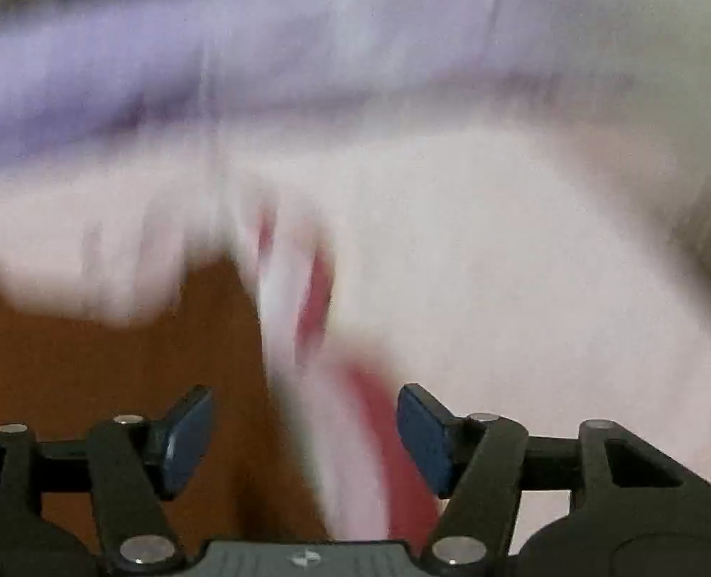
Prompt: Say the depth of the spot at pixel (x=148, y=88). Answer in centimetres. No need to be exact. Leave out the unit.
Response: 53

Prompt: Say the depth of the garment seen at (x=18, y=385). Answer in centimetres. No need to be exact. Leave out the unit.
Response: 26

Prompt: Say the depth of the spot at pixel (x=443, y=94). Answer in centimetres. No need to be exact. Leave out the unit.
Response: 57

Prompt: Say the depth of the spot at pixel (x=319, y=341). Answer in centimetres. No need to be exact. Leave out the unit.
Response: 32

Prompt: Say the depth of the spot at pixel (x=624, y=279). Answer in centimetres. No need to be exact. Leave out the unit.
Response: 35

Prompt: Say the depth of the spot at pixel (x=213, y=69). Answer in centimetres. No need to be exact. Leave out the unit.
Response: 54

